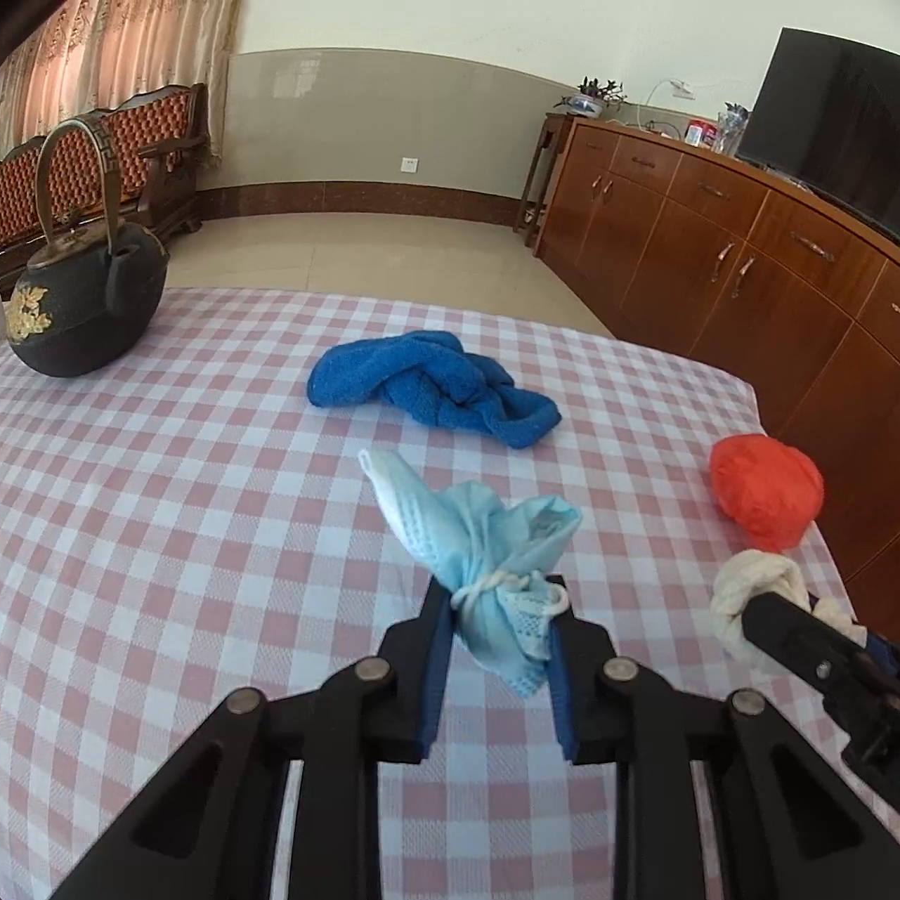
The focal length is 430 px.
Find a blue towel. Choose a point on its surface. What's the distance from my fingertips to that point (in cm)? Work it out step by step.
Where the fingertips would meet: pixel (493, 590), depth: about 13.1 cm
Blue towel: pixel (422, 372), depth: about 21.1 cm
Ahead = object depth - fingertip depth = 21.1 - 13.1 = 8.0 cm
Right of the fingertips: about -3.6 cm
Down from the fingertips: about -8.8 cm
Straight-line distance = sqrt(ahead^2 + right^2 + down^2) = sqrt(8.0^2 + (-3.6)^2 + (-8.8)^2) = 12.4 cm
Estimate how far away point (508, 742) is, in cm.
13.2
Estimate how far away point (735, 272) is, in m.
0.905
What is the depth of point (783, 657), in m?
0.101
